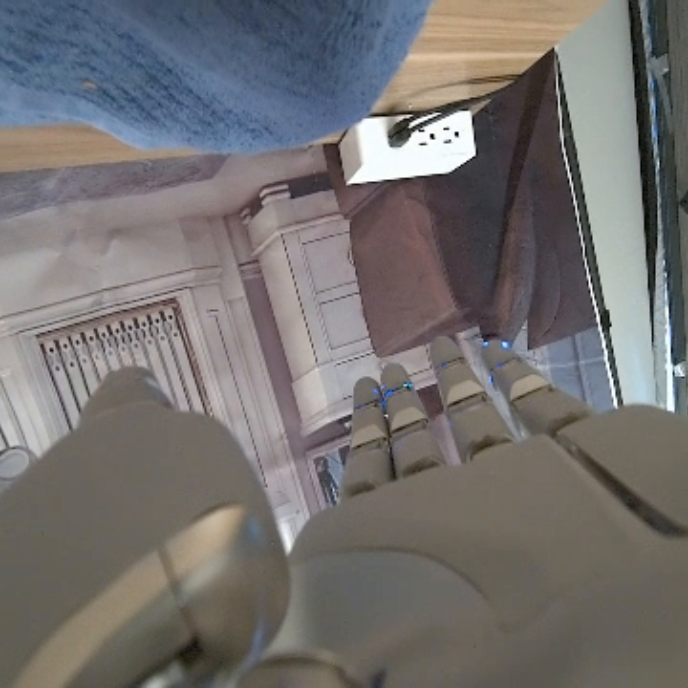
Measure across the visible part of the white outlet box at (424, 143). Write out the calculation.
Actual size ≈ 14.8 cm
Opposite edges: (341, 153), (472, 138)
Size in pixels = √((472 − 341)² + (153 − 138)²) = 132 px
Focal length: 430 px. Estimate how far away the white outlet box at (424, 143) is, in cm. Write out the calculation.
Depth = focal length × actual size ÷ size in pixels = 430 × 14.8 ÷ 132 = 48.2 cm
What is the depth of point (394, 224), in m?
0.53
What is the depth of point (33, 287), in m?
0.43
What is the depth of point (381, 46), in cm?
12.7
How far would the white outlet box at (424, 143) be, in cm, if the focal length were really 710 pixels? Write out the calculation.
Depth = focal length × actual size ÷ size in pixels = 710 × 14.8 ÷ 132 = 79.6 cm
